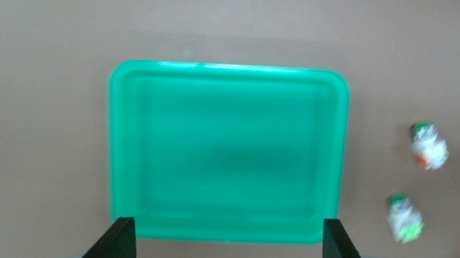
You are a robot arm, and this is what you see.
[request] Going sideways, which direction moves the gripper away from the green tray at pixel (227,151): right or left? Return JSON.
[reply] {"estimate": "right"}
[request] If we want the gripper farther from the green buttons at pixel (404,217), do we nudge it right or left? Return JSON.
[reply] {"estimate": "left"}
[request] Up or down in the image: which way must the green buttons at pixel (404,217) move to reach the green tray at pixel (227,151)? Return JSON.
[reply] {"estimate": "up"}
